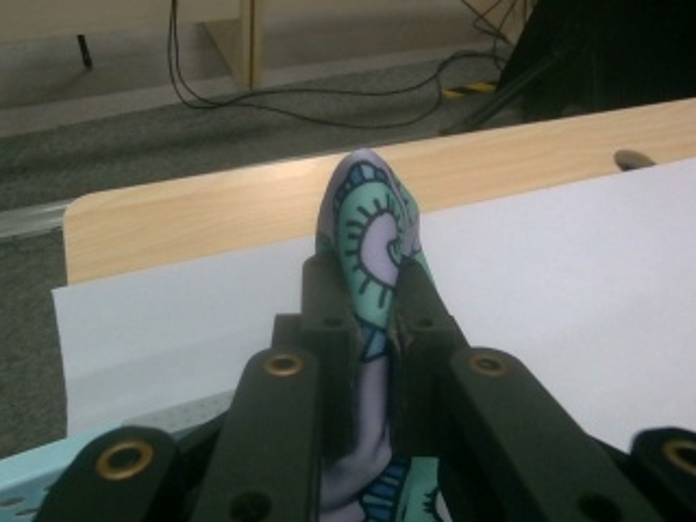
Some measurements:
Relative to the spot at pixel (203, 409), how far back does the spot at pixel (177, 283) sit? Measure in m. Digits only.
0.12
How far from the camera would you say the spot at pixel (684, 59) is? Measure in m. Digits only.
1.23
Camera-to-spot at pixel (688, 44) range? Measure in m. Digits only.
1.21
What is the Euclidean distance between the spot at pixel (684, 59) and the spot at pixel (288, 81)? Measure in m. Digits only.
1.09
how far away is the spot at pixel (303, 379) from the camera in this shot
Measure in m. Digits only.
0.07
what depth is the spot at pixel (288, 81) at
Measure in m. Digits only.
1.57
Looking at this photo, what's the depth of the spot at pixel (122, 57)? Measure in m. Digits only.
1.48
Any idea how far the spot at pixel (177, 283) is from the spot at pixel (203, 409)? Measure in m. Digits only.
0.14
